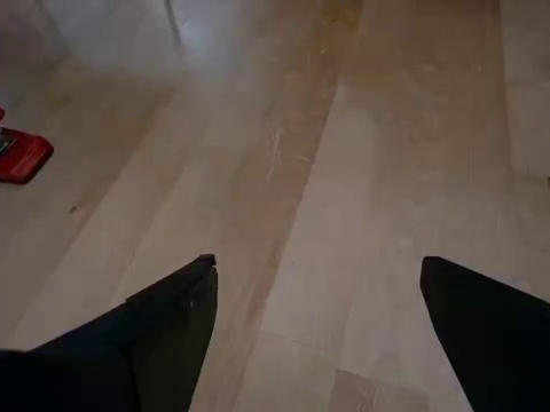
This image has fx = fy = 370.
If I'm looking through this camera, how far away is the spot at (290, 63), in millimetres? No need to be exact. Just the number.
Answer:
329
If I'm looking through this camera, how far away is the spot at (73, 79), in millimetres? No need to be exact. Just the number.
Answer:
340
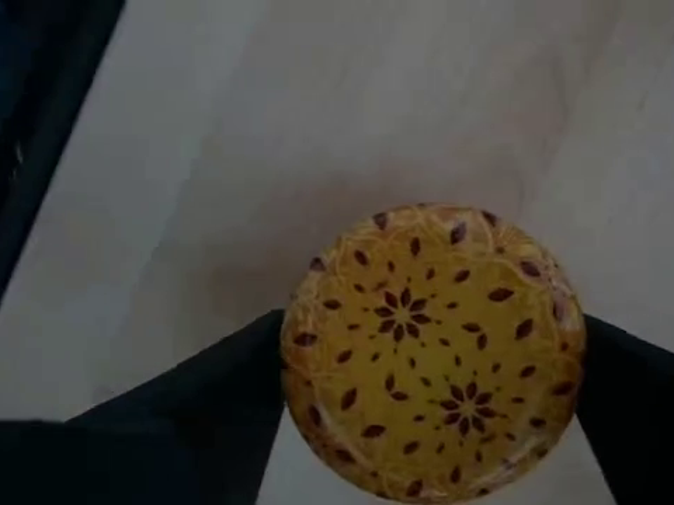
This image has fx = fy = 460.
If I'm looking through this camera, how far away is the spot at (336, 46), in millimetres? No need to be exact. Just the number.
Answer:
121
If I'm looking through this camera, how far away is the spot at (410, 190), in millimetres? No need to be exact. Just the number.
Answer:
122
